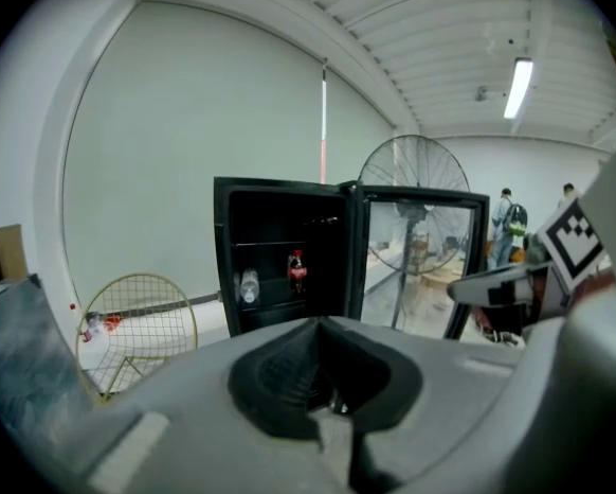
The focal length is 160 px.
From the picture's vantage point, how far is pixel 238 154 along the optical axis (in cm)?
82.9

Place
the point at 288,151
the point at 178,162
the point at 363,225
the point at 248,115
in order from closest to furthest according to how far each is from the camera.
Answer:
1. the point at 363,225
2. the point at 178,162
3. the point at 248,115
4. the point at 288,151

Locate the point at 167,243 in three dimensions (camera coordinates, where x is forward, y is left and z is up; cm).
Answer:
(69.7, 74.5, 1.1)

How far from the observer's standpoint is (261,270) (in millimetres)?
665

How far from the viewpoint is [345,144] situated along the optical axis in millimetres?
1370

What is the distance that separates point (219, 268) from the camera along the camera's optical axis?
1.137 feet

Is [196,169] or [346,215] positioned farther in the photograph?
[196,169]

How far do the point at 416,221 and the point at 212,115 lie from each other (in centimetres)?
112.2

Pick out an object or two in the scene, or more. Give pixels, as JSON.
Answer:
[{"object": "fridge", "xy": [275, 219]}, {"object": "ceiling strip lamp", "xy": [518, 84]}]

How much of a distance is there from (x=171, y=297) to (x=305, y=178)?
1.193 meters

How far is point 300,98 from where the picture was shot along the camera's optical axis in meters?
0.965

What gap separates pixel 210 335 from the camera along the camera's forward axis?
0.714 meters

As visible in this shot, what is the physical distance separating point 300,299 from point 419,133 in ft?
11.850

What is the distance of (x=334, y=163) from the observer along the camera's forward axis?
1.323 metres

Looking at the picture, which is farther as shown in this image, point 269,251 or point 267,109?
point 267,109

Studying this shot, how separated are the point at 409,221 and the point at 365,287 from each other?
23.0cm

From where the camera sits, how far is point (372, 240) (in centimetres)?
42.7

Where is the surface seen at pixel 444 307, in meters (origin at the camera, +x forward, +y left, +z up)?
(0.387, -0.416, -0.194)
